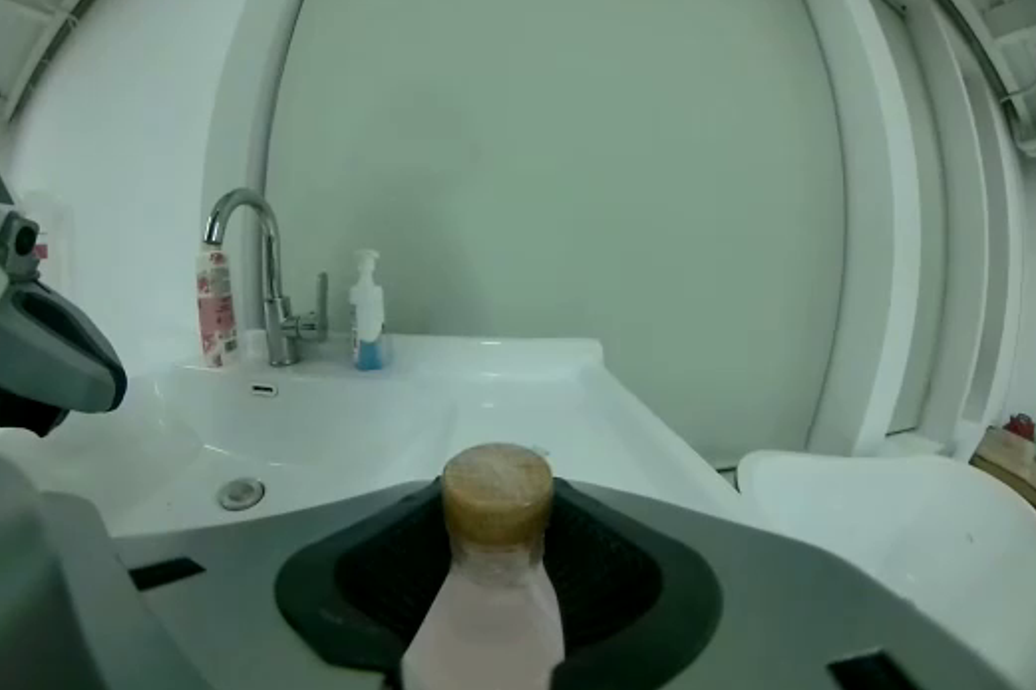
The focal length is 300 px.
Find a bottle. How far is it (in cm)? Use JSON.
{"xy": [366, 297], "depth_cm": 39.2}
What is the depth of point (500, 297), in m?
0.598
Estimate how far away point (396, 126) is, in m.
0.547
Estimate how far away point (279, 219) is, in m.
0.599
